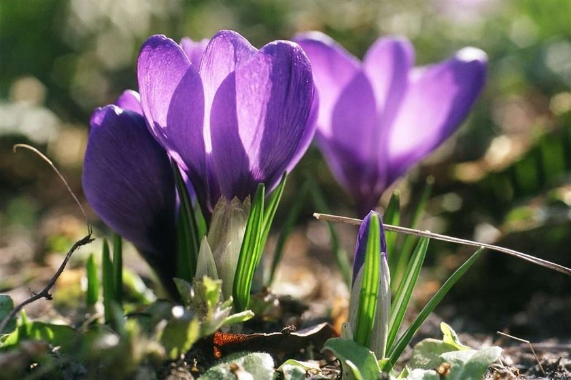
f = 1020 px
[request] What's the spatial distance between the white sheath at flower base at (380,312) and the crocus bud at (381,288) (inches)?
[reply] 0.2 in
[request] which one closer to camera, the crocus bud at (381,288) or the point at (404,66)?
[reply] The crocus bud at (381,288)
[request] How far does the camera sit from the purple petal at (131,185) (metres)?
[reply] 0.237 m
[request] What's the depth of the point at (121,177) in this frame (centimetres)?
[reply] 23.5 cm
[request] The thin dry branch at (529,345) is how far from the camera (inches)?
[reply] 9.5 in
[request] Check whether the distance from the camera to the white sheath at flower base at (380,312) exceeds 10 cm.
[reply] Yes
